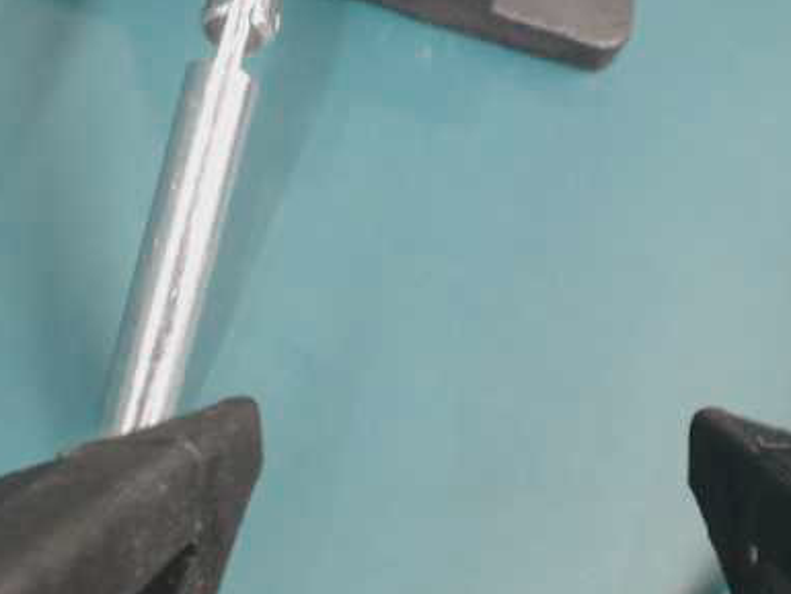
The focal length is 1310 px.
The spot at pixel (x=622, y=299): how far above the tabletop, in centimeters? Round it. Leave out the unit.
0
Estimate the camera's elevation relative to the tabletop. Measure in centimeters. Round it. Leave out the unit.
21
